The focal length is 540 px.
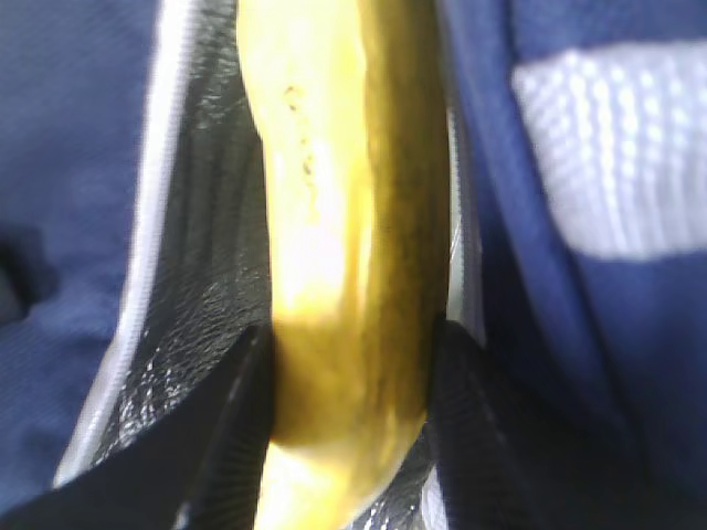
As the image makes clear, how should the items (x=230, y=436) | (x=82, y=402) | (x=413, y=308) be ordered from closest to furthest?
(x=230, y=436) → (x=413, y=308) → (x=82, y=402)

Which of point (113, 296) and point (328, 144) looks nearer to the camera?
point (328, 144)

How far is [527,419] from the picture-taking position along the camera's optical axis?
8.0 centimetres

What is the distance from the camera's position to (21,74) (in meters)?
0.101

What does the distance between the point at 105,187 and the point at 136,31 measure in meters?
0.035

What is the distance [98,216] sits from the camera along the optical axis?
12.1 cm

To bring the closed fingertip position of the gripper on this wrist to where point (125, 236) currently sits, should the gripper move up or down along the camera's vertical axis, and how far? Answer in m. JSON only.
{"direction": "up", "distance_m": 0.027}

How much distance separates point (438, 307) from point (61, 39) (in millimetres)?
86

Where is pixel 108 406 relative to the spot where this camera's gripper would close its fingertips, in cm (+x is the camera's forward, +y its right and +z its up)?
(1.2, -5.9, -1.4)

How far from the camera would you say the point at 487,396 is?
8.6cm

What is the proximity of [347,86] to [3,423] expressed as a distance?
0.115 m

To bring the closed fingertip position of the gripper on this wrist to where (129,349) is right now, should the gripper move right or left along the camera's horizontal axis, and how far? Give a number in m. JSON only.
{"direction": "left", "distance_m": 0.055}

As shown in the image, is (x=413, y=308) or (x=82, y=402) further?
(x=82, y=402)

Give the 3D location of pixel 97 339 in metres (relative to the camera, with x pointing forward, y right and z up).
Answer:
(0.135, -0.064, -0.023)

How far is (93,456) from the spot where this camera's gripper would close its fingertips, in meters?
0.070

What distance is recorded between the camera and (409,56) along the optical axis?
9.0cm

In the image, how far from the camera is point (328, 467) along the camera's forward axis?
0.344 feet

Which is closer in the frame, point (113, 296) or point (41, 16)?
point (41, 16)

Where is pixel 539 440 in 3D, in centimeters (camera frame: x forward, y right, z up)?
(7.4, 2.5, -2.7)

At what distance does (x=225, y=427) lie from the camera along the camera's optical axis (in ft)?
0.257

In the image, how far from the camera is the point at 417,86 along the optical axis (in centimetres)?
9.2

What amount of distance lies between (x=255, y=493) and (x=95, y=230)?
6.8cm

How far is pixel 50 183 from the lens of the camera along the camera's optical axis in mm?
115

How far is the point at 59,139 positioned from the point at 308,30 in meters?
0.058

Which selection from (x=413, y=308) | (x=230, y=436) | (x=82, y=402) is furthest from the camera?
(x=82, y=402)

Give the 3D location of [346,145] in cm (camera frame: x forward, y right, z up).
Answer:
(9.1, -0.2, 1.7)

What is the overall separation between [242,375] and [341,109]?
0.048 m
